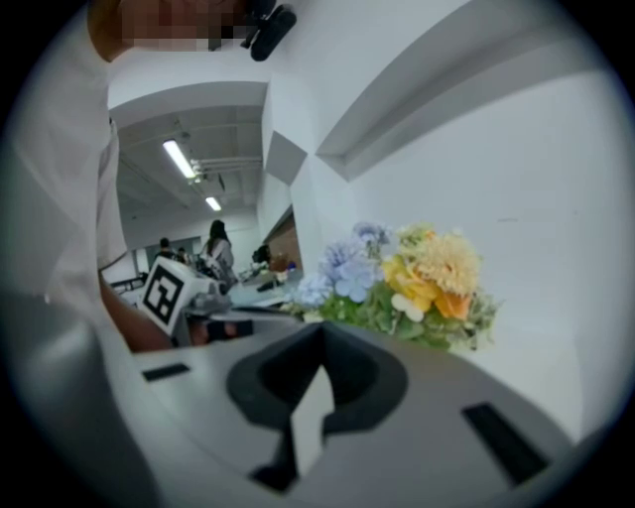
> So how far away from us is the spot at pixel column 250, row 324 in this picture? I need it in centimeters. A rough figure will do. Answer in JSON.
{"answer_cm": 13}
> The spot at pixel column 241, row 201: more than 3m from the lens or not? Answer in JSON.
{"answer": true}
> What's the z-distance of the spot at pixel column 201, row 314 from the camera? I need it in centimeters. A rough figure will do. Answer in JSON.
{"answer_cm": 11}
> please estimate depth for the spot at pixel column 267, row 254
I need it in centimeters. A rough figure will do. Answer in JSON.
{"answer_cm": 249}
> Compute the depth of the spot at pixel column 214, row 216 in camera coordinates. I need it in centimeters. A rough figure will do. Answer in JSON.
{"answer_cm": 496}
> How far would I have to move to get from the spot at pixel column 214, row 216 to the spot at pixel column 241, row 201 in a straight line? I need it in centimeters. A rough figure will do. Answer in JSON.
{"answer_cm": 121}
